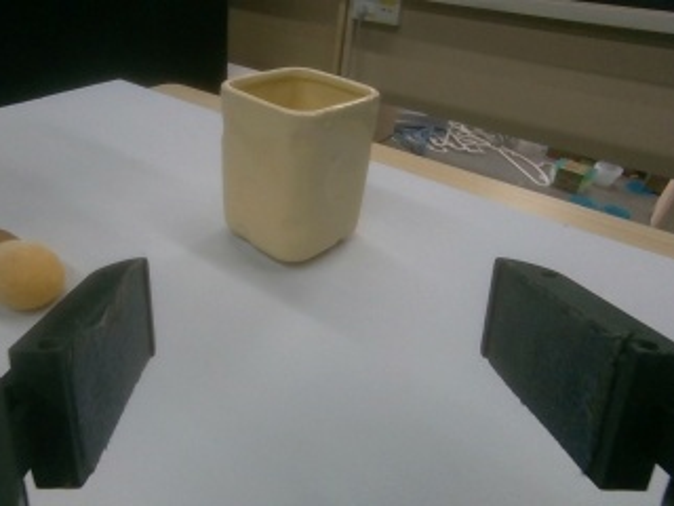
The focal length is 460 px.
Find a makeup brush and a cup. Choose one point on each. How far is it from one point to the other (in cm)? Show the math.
Makeup brush: pixel (20, 266), depth ≈ 26.4 cm
Cup: pixel (300, 133), depth ≈ 25.9 cm
Difference across the image ≈ 17.8 cm
Depth difference = 26.4 − 25.9 = 0.5 cm
Straight-line distance = √(difference across the image² + depth difference²) = √(17.8² + 0.5²) = 17.8 cm
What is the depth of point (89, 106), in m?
0.56
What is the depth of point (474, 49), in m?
1.42
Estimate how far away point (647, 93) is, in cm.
122.2
